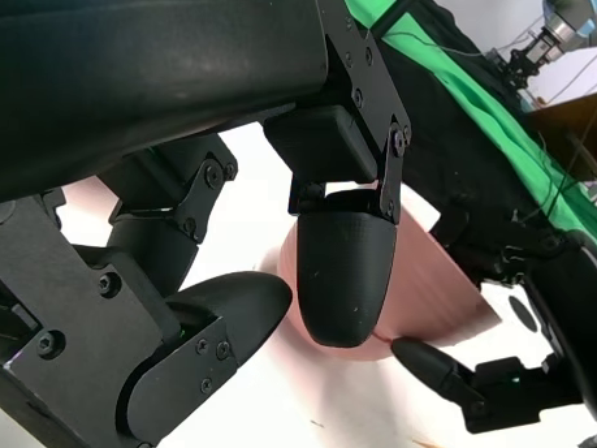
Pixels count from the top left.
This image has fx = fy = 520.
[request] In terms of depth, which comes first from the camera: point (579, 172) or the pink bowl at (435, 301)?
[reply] pink bowl at (435, 301)
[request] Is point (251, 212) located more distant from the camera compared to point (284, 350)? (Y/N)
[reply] Y
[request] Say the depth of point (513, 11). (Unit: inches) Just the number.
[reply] 70.5
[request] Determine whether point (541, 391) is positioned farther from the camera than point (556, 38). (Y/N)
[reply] N
